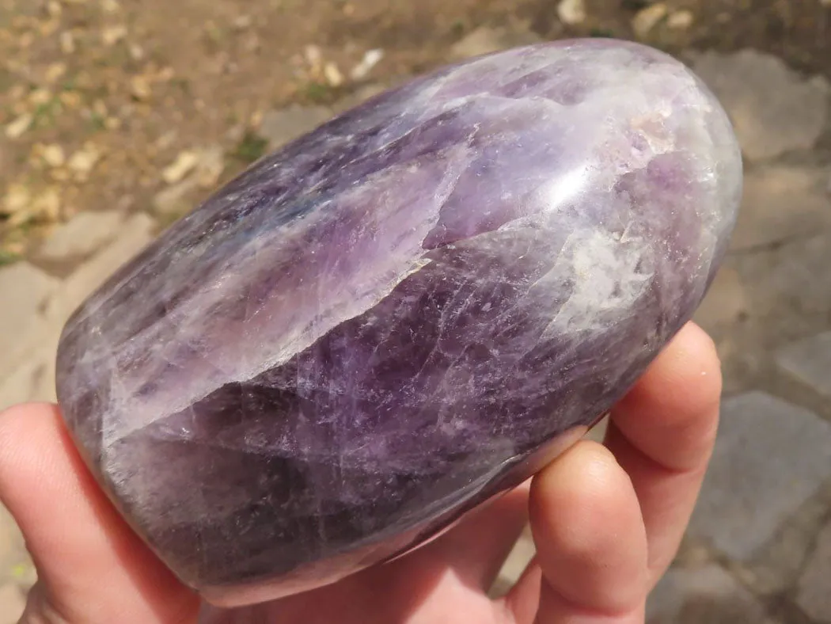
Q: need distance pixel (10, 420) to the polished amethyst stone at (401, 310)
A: about 70 mm
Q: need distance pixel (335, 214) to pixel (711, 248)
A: about 58 mm
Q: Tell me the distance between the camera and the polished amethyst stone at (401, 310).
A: about 179 mm
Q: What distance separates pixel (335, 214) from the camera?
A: about 185 mm
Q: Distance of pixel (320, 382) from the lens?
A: about 179 mm
